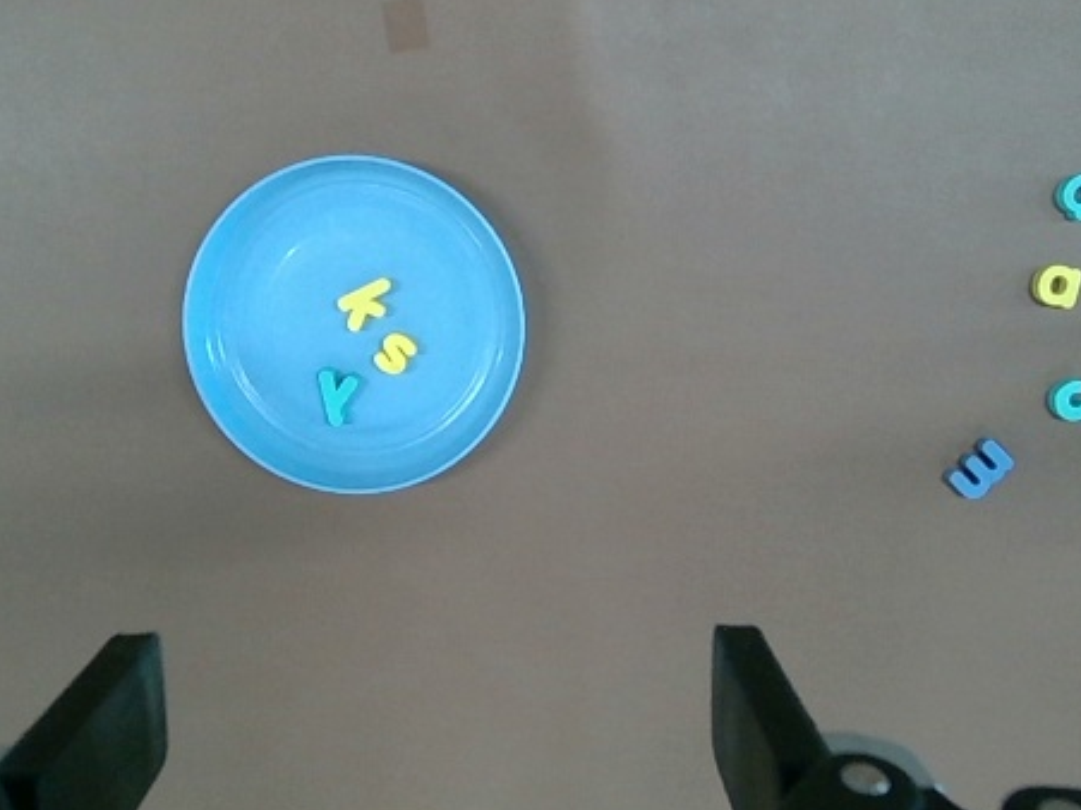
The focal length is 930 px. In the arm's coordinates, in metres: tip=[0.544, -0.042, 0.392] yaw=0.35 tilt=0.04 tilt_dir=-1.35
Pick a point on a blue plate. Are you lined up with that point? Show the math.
Blue plate: at (449, 310)
Spot straight below the gripper: (488, 316)
Offset right in the image: about -0.023 m
Offset up in the image: about 0.003 m
Image right, in the arm's axes = (cos(yaw), sin(yaw)) = (cos(0.35), sin(0.35)) = (0.939, 0.343)
Image up, in the arm's axes = (-sin(yaw), cos(yaw)) = (-0.343, 0.939)
Move = offset right * image right + offset up * image up = -0.023 * (0.939, 0.343) + 0.003 * (-0.343, 0.939) = (-0.023, -0.005) m
New position = tip + move = (0.544, -0.042) + (-0.023, -0.005) = (0.521, -0.047) m
Length of the move = sqrt((-0.023)^2 + (-0.005)^2) = 0.024 m
Lined up (within 0.02 m)? 0.024 >= 0.02, so no
